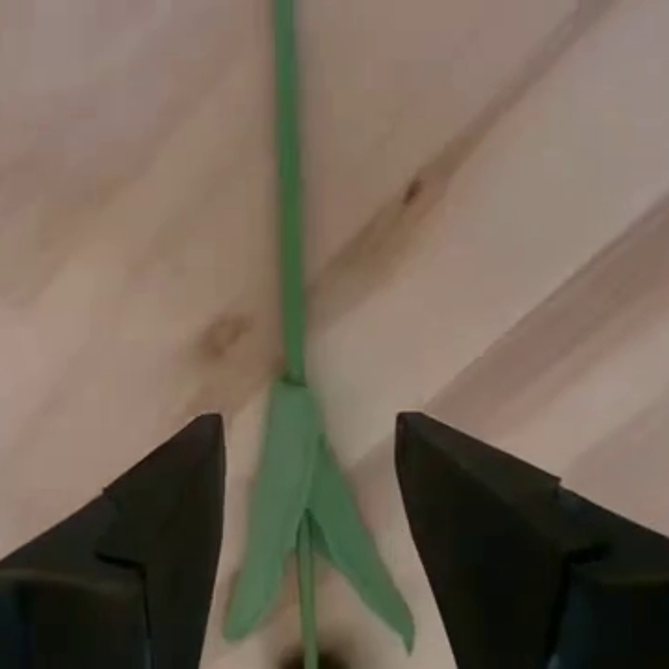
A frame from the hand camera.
EE vertical move in image to aim at the leaf located at (292, 521) - Down.
the leaf located at (292, 521) forward offset from the fingertips along the gripper's axis - 4.5 cm.
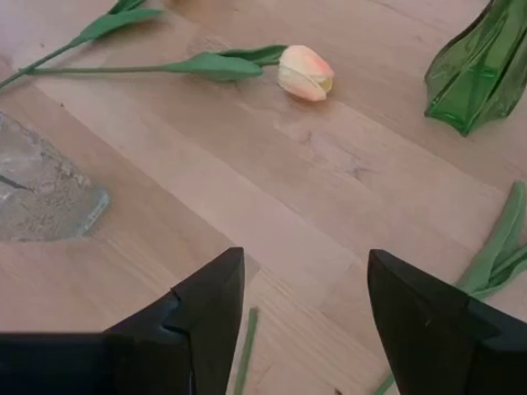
EE vertical move in image to aim at the green vase located at (488, 55) - Up.
the green vase located at (488, 55) forward offset from the fingertips along the gripper's axis - 12.8 cm.
